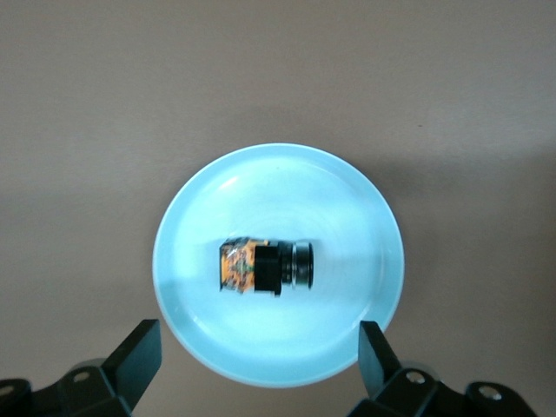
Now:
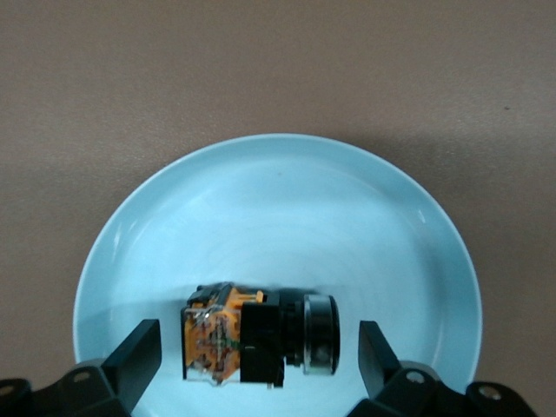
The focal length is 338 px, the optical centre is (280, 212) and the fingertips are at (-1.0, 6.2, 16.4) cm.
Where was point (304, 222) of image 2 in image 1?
[294, 198]
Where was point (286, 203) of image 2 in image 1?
[282, 186]
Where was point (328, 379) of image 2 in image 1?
[307, 292]
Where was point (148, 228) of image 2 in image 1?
[196, 202]
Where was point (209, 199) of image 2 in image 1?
[234, 184]
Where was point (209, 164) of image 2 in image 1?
[234, 162]
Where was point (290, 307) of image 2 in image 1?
[284, 248]
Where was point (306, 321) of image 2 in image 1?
[293, 256]
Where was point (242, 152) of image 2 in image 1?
[255, 154]
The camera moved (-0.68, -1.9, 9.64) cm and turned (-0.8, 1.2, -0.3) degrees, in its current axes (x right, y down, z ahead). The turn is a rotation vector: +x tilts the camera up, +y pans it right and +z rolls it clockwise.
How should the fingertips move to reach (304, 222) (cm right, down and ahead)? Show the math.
In image 1: (294, 198)
Lens distortion: small
Corrected for the turn = (294, 198) rotated by (0.8, -1.2, 0.3) degrees = (287, 193)
Disparity in y = 193 - 222 = -29 px
Pixels from centre = 193 - 212 = -19 px
Depth = (focal length * move down - pixels from centre * move ahead) / disparity = (338 * (-1.9) - (-19) * 9.64) / (-29) = (-642.2 - (-183.16)) / (-29) = -459.04 / (-29) = 15.8 cm
Right of the camera = (x - centre x) * depth / focal length = (304 - 280) * 15.8 / 338 = 1.1 cm
Down from the camera = (y - centre y) * depth / focal length = (222 - 212) * 15.8 / 338 = 0.5 cm
Offset = (right, down, depth) - fingertips = (1.1, 0.5, 15.8) - (-1.0, 6.2, 16.4) = (2.1, -5.7, -0.6) cm
Between the fingers? no
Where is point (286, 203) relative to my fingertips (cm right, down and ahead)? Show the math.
In image 1: (282, 186)
Lens distortion: small
Corrected for the turn = (282, 186) rotated by (0.8, -1.2, 0.3) degrees = (275, 181)
Disparity in y = 181 - 203 = -22 px
Pixels from centre = 181 - 212 = -31 px
Depth = (focal length * move down - pixels from centre * move ahead) / disparity = (338 * (-1.9) - (-31) * 9.64) / (-22) = (-642.2 - (-298.84)) / (-22) = -343.36 / (-22) = 15.6 cm
Right of the camera = (x - centre x) * depth / focal length = (286 - 280) * 15.6 / 338 = 0.3 cm
Down from the camera = (y - centre y) * depth / focal length = (203 - 212) * 15.6 / 338 = -0.4 cm
Offset = (right, down, depth) - fingertips = (0.3, -0.4, 15.6) - (-1.0, 6.2, 16.4) = (1.3, -6.6, -0.8) cm
Between the fingers? no
